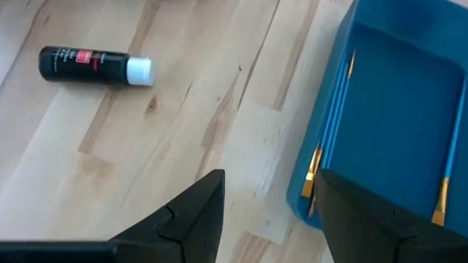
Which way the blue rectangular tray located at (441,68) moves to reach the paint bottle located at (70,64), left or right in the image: left.
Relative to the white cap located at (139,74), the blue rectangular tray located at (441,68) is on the right in the image.
